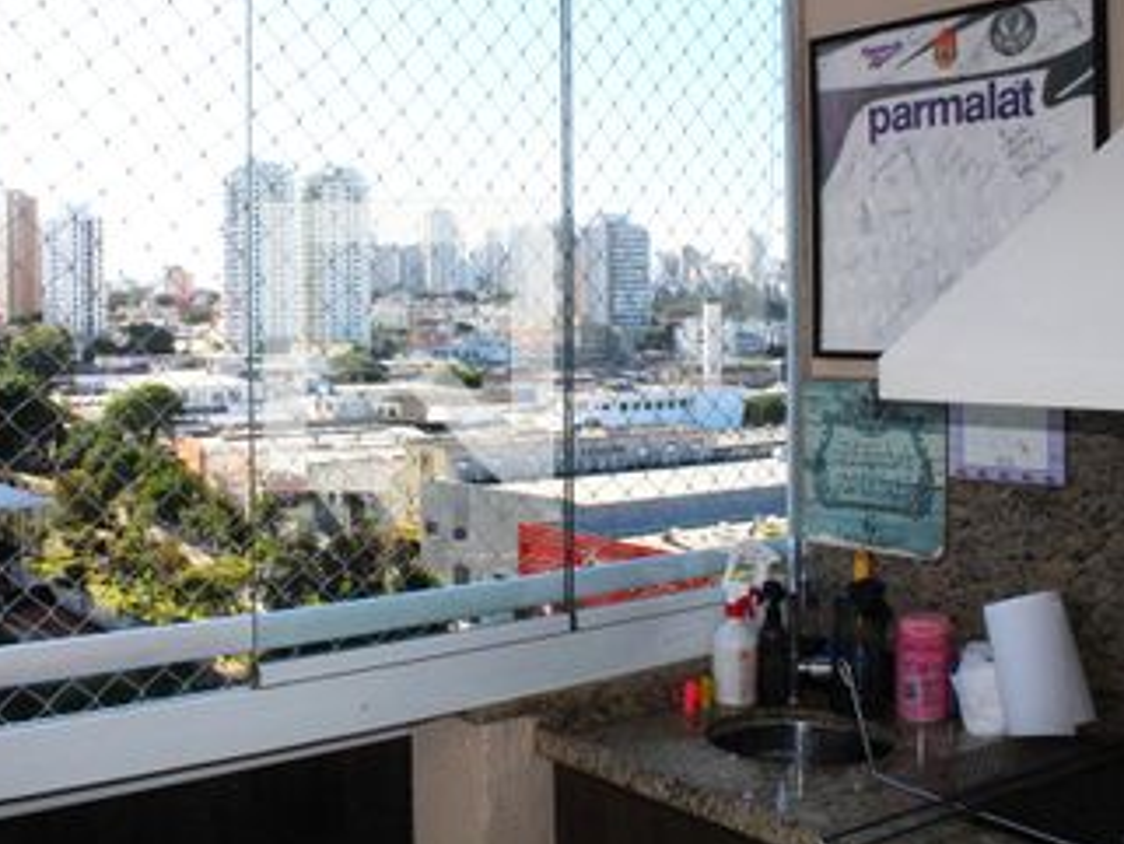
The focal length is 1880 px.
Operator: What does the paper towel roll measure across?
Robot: 0.4 feet
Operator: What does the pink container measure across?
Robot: 0.3 feet
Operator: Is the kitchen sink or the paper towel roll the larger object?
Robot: the kitchen sink
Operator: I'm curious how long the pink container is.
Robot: 0.5 feet
